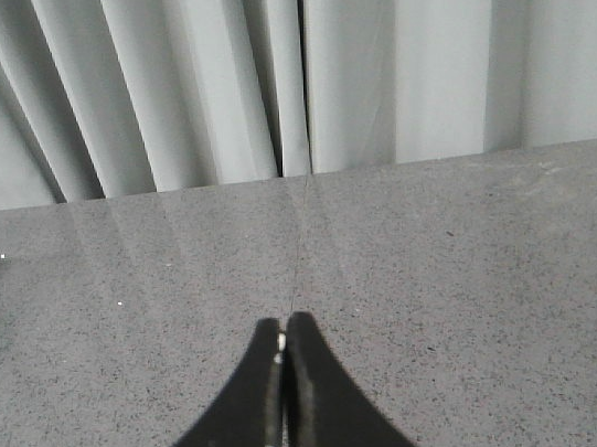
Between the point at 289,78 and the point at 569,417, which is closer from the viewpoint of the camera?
the point at 569,417

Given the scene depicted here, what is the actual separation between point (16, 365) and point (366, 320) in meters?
0.338

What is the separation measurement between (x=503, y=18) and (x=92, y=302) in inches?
22.99

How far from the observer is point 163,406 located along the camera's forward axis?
452 mm

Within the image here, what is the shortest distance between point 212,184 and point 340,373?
0.760 meters

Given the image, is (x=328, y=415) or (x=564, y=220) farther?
(x=564, y=220)

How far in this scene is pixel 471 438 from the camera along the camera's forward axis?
38.5 centimetres

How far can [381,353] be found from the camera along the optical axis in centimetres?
46.4

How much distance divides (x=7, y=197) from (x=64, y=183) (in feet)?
0.309

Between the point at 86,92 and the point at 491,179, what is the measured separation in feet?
1.833

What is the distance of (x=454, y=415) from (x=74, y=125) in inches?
26.54

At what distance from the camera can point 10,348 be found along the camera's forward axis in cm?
54.9

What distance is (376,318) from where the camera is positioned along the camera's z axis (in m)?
0.502

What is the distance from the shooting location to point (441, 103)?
726 millimetres

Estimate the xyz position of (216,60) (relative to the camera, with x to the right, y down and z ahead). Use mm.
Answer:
(-106, -213, 701)

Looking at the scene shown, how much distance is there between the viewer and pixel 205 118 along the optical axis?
0.763 meters

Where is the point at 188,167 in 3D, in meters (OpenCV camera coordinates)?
(-0.166, -0.085, 0.812)

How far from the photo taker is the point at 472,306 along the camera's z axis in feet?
1.628

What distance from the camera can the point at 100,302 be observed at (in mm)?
591

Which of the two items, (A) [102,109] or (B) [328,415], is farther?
(A) [102,109]

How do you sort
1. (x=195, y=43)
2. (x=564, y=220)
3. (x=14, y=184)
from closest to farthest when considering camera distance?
(x=564, y=220), (x=195, y=43), (x=14, y=184)

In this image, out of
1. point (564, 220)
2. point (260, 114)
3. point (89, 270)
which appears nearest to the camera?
point (564, 220)

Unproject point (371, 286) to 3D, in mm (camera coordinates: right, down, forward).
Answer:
(72, 62, 542)
